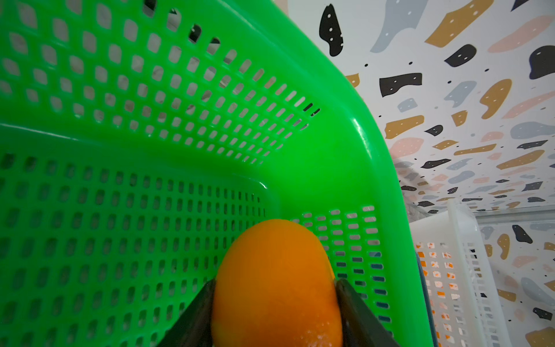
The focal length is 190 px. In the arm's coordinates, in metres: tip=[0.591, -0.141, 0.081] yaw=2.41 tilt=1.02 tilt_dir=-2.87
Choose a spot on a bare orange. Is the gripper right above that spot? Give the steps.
Bare orange: at (276, 282)
Where the gripper would land: (274, 290)
Offset right in the image ≈ -0.015 m
Offset up in the image ≈ 0.006 m
Image right, in the arm's axes = (cos(yaw), sin(yaw)) = (cos(2.41), sin(2.41)) = (-0.744, 0.668)
Image up, in the arm's axes = (-sin(yaw), cos(yaw)) = (-0.668, -0.744)
Move = offset right * image right + offset up * image up = -0.015 * (-0.744, 0.668) + 0.006 * (-0.668, -0.744) = (0.007, -0.014) m
Target = tip + move = (0.591, -0.141) + (0.007, -0.014) = (0.598, -0.155) m
Distance to move = sqrt(0.007^2 + (-0.014)^2) = 0.016 m
Lined up (within 0.02 m)? 0.016 < 0.02, so yes
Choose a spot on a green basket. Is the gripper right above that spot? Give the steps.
Green basket: at (346, 156)
Where the gripper would land: (274, 290)
Offset right in the image ≈ 0.037 m
Offset up in the image ≈ 0.070 m
Image right, in the arm's axes = (cos(yaw), sin(yaw)) = (cos(2.41), sin(2.41)) = (-0.744, 0.668)
Image up, in the arm's axes = (-sin(yaw), cos(yaw)) = (-0.668, -0.744)
Move = offset right * image right + offset up * image up = 0.037 * (-0.744, 0.668) + 0.070 * (-0.668, -0.744) = (-0.074, -0.027) m
Target = tip + move = (0.591, -0.141) + (-0.074, -0.027) = (0.517, -0.168) m
Distance to move = sqrt((-0.074)^2 + (-0.027)^2) = 0.079 m
Lined up (within 0.02 m)? 0.079 >= 0.02, so no
